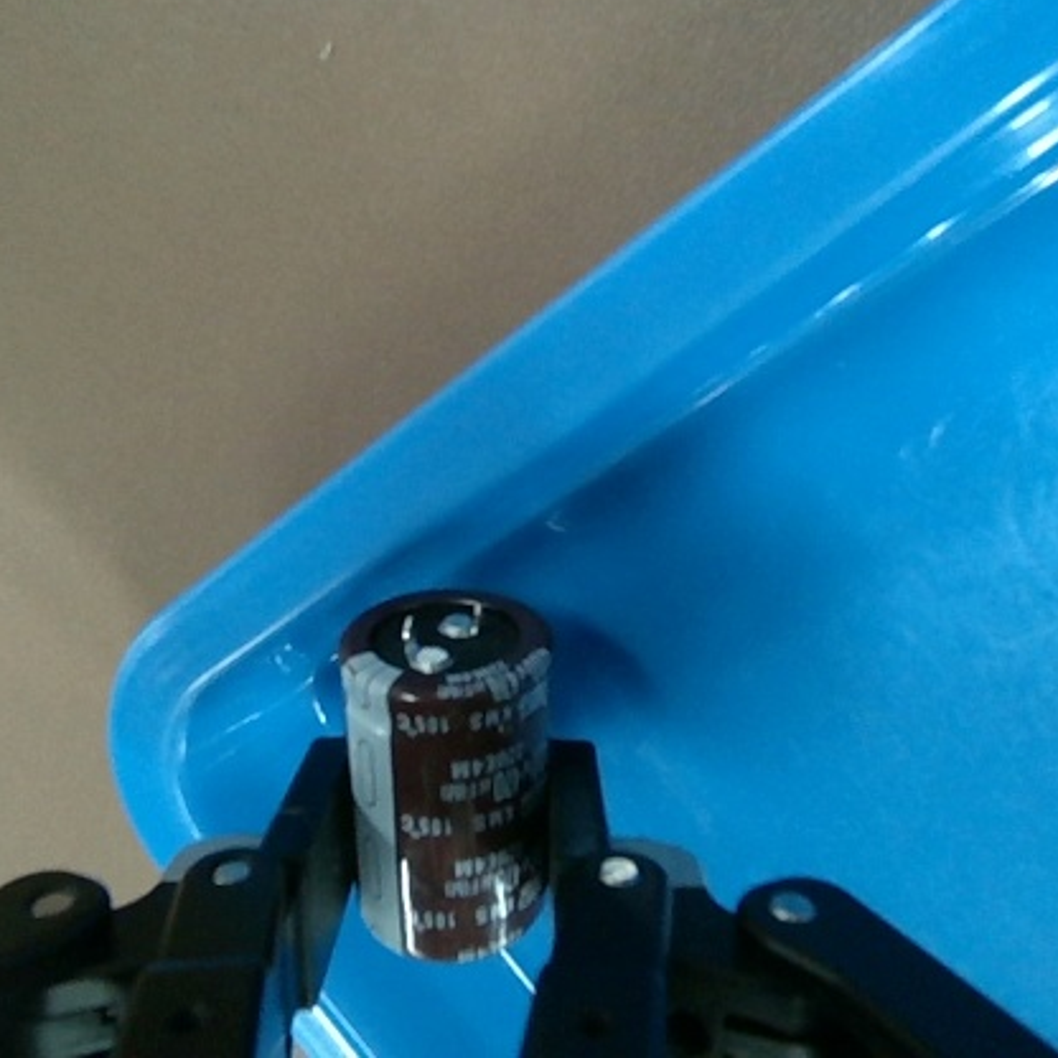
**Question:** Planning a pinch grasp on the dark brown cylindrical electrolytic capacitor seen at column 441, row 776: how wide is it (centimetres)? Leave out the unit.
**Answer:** 2.7

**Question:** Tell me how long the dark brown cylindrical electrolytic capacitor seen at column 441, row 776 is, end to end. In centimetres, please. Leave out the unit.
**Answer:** 5.2

